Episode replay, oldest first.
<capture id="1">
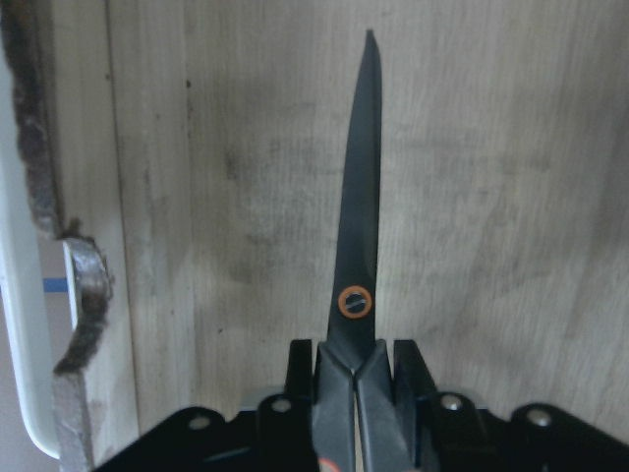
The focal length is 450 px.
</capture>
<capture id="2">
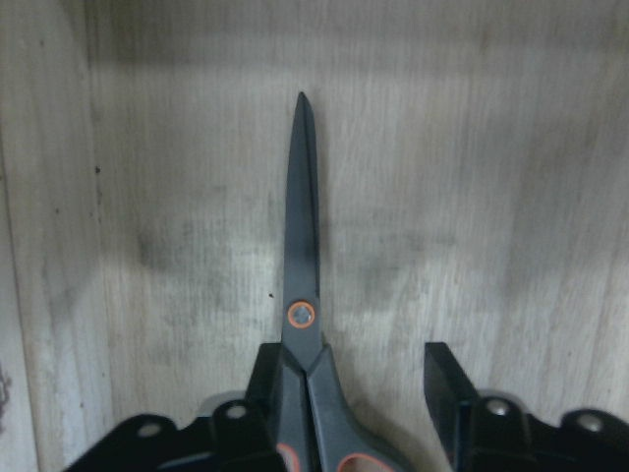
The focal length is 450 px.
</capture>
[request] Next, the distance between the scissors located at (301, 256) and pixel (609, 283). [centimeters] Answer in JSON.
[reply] {"answer_cm": 12.3}
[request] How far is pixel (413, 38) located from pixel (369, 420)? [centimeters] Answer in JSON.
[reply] {"answer_cm": 14.8}
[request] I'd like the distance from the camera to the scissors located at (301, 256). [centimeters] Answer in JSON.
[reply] {"answer_cm": 16.9}
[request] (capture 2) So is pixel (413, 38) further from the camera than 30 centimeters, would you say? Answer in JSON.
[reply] {"answer": false}
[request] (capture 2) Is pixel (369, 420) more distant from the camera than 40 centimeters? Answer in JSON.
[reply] {"answer": false}
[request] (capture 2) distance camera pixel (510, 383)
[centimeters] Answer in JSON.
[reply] {"answer_cm": 18.6}
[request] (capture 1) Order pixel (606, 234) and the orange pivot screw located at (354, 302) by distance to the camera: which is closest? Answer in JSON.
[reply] {"answer": "orange pivot screw located at (354, 302)"}
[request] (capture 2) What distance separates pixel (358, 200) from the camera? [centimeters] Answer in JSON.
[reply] {"answer_cm": 16.9}
